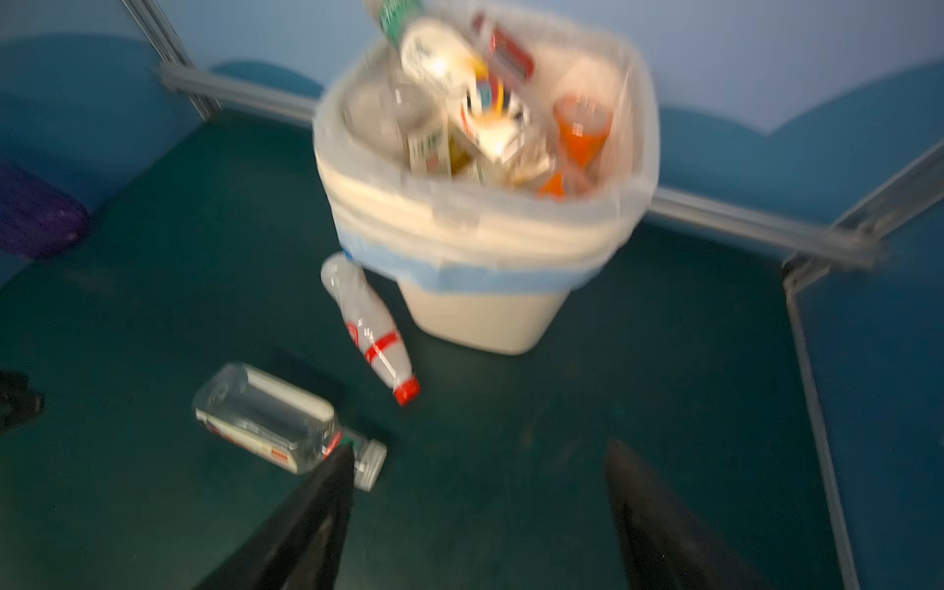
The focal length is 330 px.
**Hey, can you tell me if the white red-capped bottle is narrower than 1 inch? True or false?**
False

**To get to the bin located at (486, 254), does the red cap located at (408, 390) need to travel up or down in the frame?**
up

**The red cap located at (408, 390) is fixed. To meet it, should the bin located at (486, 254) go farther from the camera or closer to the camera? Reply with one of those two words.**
farther

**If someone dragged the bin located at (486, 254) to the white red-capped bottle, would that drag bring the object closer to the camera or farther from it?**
farther

